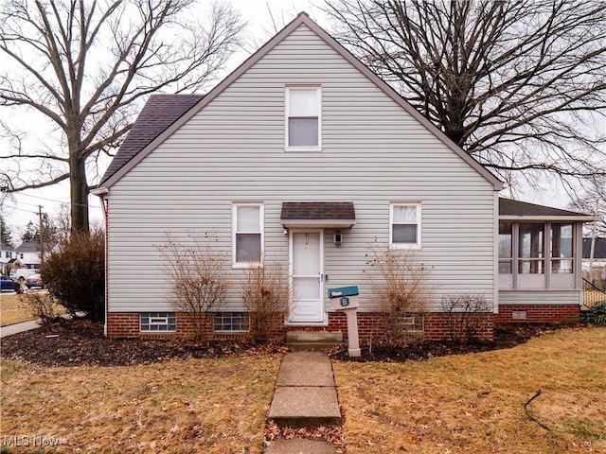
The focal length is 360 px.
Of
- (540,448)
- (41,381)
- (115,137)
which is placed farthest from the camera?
(115,137)

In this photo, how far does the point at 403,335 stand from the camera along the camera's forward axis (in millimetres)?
7969

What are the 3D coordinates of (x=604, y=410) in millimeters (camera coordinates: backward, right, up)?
(-4879, 4075, -2476)

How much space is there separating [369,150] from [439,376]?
16.6ft

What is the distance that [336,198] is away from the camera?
28.1ft

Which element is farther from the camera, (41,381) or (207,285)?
(207,285)

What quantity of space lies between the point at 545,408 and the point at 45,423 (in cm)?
654

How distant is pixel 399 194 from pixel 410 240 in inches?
44.8

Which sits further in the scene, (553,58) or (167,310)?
(553,58)

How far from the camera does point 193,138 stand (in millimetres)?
8570

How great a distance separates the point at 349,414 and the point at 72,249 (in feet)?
28.7

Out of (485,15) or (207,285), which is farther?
(485,15)

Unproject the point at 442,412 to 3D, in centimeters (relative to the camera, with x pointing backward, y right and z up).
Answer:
(-475, 184, -245)

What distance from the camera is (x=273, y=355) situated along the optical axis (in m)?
7.29

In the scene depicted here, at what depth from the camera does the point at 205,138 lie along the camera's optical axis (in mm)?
8586

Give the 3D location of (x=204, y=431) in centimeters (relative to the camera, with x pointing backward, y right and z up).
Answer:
(-425, -115, -242)

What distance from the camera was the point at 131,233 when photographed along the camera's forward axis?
8.52 m

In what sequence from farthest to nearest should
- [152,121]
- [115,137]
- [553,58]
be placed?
[115,137]
[553,58]
[152,121]

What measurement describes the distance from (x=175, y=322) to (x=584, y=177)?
50.6 feet

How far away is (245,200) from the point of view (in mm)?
8555

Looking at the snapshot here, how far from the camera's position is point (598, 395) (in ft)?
17.6

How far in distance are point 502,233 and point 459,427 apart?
28.5 feet

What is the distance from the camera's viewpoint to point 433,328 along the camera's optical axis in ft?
27.8
